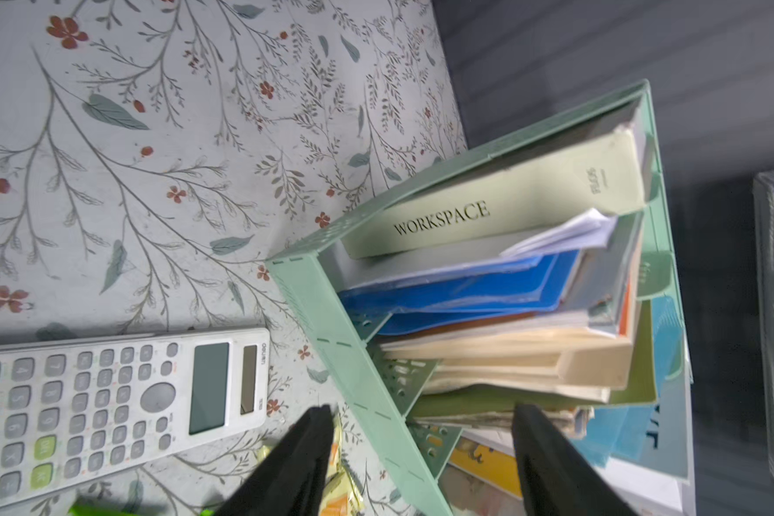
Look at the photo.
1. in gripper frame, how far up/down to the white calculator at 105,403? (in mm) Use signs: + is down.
75
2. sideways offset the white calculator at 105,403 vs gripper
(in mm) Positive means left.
197
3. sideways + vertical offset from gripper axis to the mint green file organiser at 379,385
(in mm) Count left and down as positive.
[33, 120]
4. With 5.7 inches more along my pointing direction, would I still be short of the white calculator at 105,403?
no
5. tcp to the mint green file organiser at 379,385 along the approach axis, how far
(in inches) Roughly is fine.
4
